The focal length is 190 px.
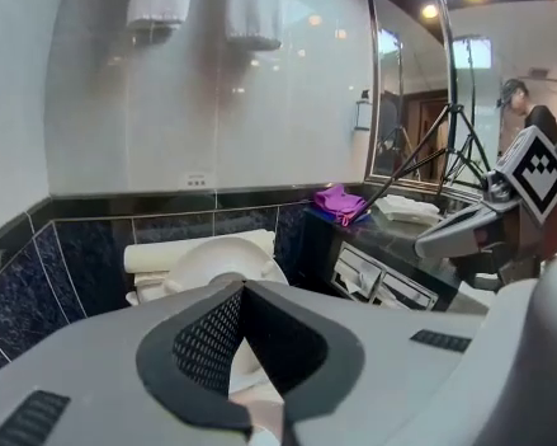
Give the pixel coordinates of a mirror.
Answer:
[410, 79]

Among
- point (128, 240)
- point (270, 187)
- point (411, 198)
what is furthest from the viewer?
point (411, 198)

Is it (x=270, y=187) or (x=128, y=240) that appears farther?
(x=270, y=187)

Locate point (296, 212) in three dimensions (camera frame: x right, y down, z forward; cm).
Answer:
(6.7, -3.7, 73.0)

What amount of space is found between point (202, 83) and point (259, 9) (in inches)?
9.53

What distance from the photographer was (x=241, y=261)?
0.426 meters

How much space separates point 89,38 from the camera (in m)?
0.175

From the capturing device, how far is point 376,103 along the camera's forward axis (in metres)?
0.756

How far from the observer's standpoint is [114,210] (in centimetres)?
38.9

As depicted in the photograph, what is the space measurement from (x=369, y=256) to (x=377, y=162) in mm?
563

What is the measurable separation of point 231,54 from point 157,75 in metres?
0.211

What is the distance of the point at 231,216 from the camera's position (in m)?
0.588

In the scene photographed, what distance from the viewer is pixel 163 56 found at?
0.297 meters

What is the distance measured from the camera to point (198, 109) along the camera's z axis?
0.405 m

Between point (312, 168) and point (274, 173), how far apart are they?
16.6 cm

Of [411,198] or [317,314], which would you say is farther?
[411,198]

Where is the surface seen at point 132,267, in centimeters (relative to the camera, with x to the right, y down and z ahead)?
(-35.7, 12.9, 40.2)

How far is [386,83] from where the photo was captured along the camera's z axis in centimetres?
78.1
